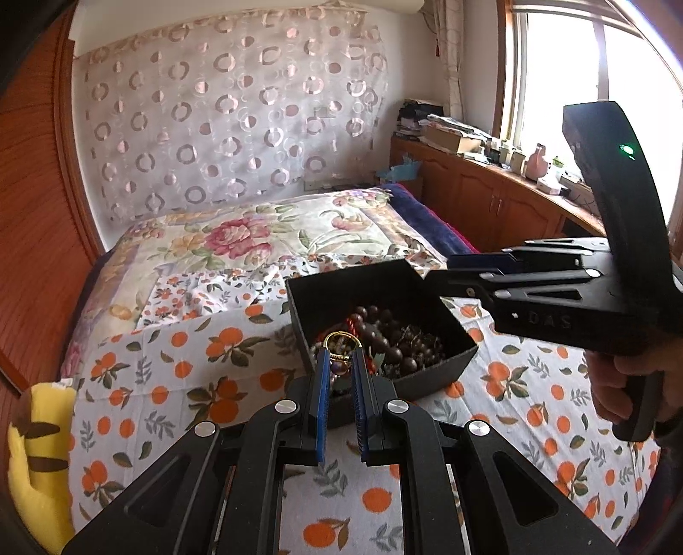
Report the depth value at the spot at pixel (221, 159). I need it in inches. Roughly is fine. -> About 61 inches
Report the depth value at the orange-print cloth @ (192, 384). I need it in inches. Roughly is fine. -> About 8 inches
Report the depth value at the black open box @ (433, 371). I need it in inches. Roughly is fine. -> About 7 inches
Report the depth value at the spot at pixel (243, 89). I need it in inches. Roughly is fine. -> About 51 inches
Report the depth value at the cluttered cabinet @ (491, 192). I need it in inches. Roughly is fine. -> About 48 inches
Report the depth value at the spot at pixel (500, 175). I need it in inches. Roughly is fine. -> About 45 inches
